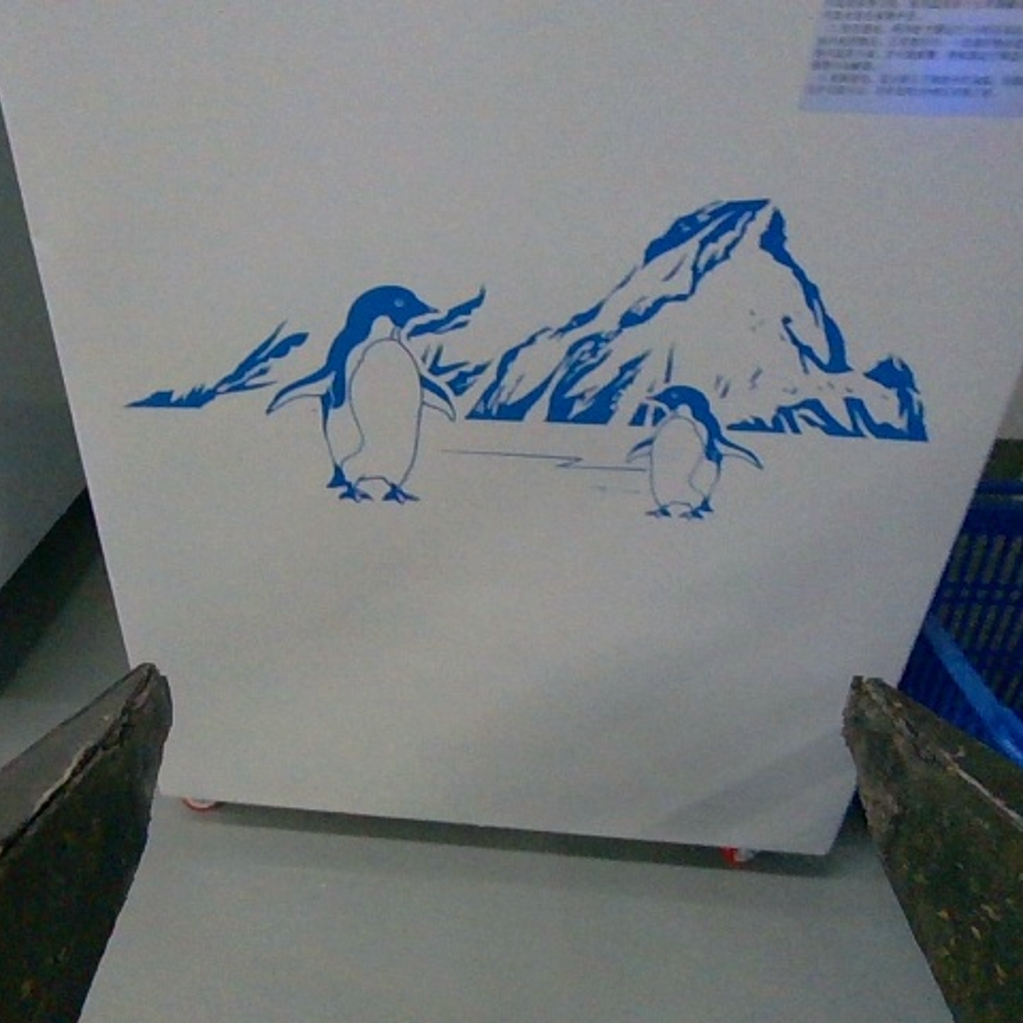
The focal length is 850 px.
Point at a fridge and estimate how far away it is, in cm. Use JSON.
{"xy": [542, 363], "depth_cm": 42.4}
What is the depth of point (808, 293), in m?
0.394
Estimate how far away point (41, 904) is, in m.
0.074
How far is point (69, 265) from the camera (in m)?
0.421
